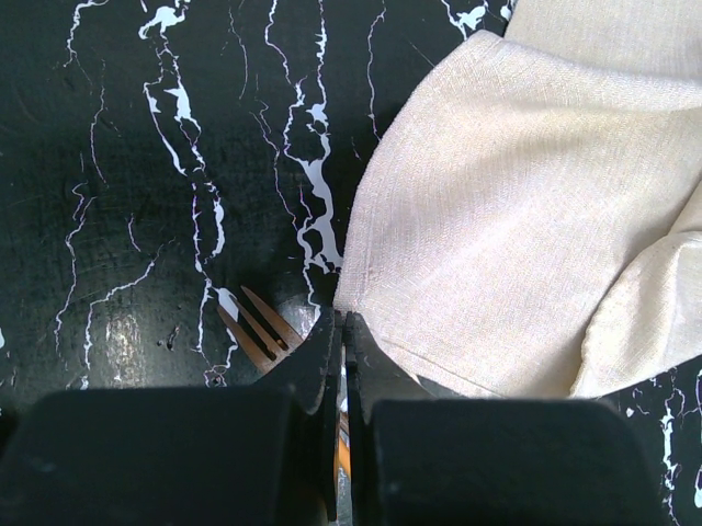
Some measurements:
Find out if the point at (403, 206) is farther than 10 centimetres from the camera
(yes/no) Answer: Yes.
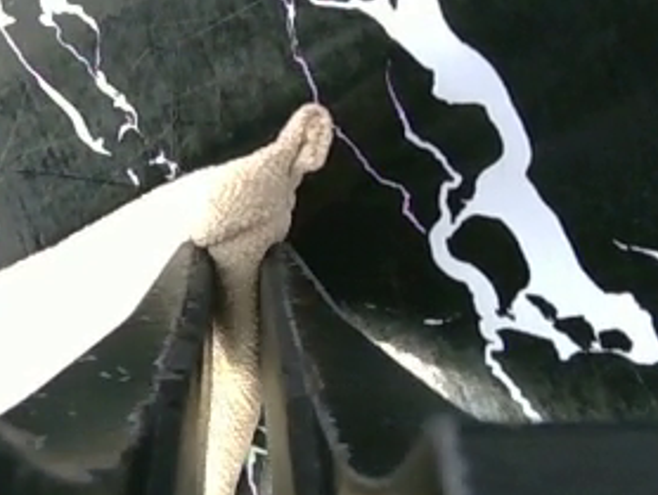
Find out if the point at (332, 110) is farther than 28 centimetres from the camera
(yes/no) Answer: No.
